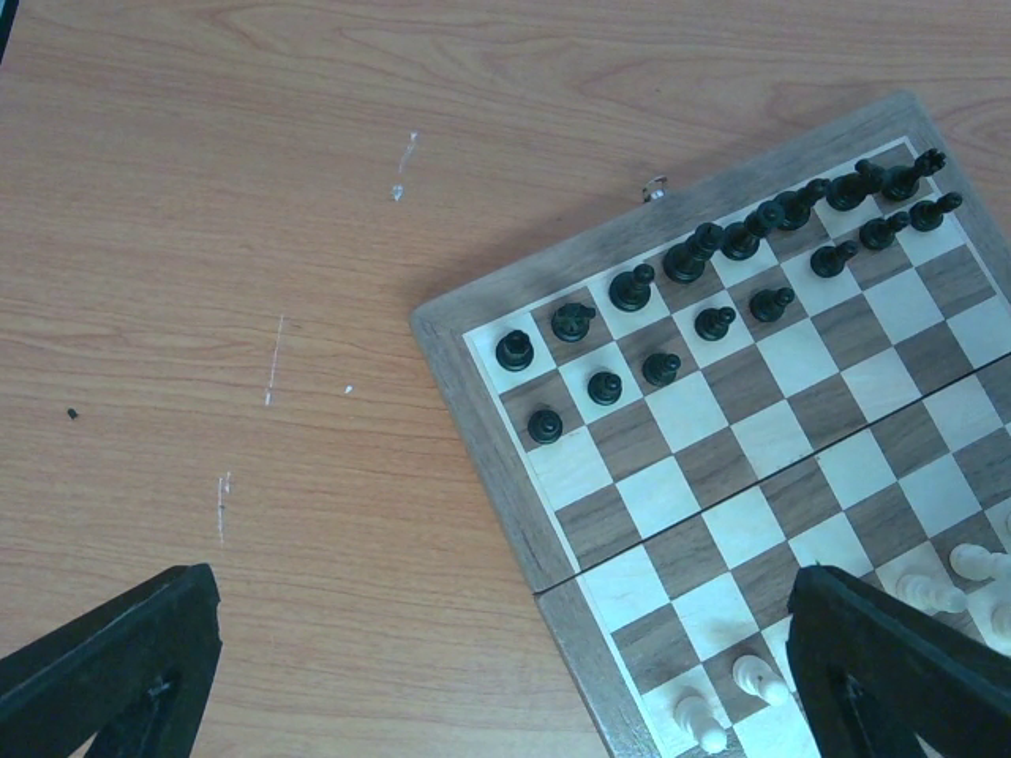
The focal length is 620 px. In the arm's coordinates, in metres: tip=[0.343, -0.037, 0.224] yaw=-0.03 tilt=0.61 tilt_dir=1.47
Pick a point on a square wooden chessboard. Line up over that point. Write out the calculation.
Square wooden chessboard: pixel (833, 435)
Where the gripper would land: (482, 525)
Gap right in the picture ≈ 0.165 m
Gap up in the picture ≈ 0.042 m
Picture right, in the arm's axes = (cos(yaw), sin(yaw)) = (cos(-0.03), sin(-0.03)) = (1.000, -0.030)
Picture up, in the arm's axes = (-sin(yaw), cos(yaw)) = (0.030, 1.000)
Move = gap right * picture right + gap up * picture up = 0.165 * (1.000, -0.030) + 0.042 * (0.030, 1.000) = (0.166, 0.037) m
New position = tip + move = (0.343, -0.037) + (0.166, 0.037) = (0.509, 0.000) m
Distance to move = sqrt(0.166^2 + 0.037^2) = 0.170 m
Lined up already (within 0.02 m)? 0.170 >= 0.02, so no
